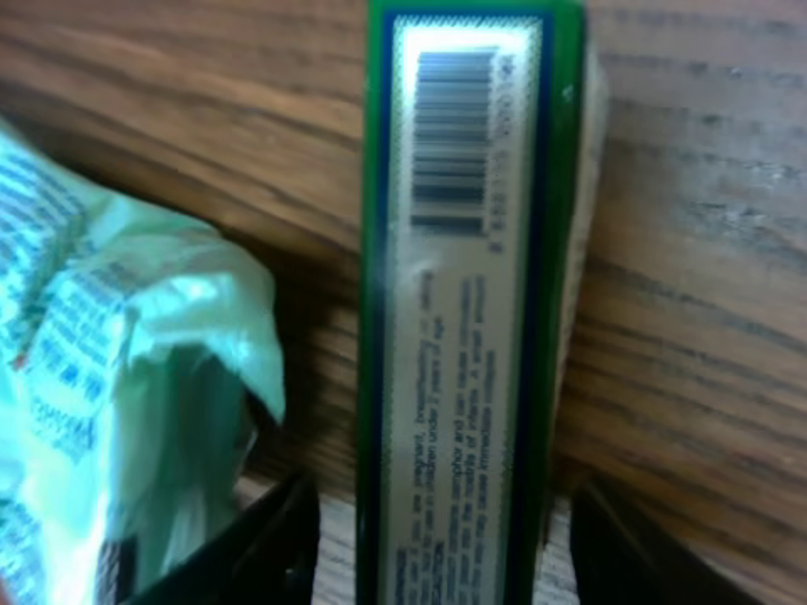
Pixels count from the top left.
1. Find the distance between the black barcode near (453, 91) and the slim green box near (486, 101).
About 0.4 cm
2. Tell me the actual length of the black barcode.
About 2.2 cm
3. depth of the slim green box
About 6.5 cm
